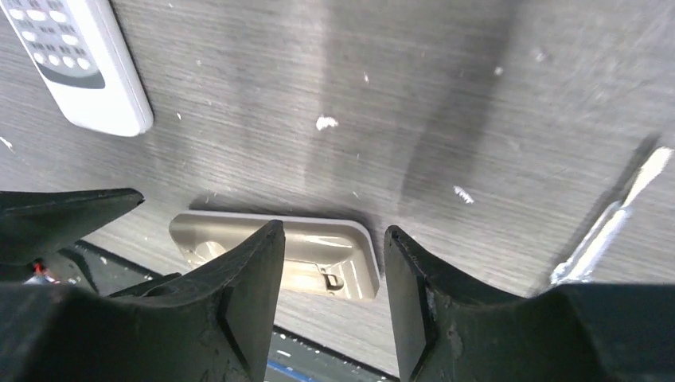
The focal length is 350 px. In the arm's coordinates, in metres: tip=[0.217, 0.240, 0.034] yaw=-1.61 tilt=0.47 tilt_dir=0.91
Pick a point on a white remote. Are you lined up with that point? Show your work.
White remote: at (66, 29)
Going straight down, the gripper lands at: (351, 201)
Error right in the image ≈ -0.125 m
Error up in the image ≈ 0.071 m
Image right, in the arm's axes = (cos(yaw), sin(yaw)) = (cos(-1.61), sin(-1.61)) = (-0.039, -0.999)
Image up, in the arm's axes = (-sin(yaw), cos(yaw)) = (0.999, -0.039)
Move = error right × image right + error up × image up = -0.125 × (-0.039, -0.999) + 0.071 × (0.999, -0.039) = (0.076, 0.122) m
Target = tip + move = (0.217, 0.240) + (0.076, 0.122) = (0.293, 0.362) m
Distance to move = √(0.076² + 0.122²) = 0.144 m
Lined up (within 0.02 m)? 0.144 ≥ 0.02, so no
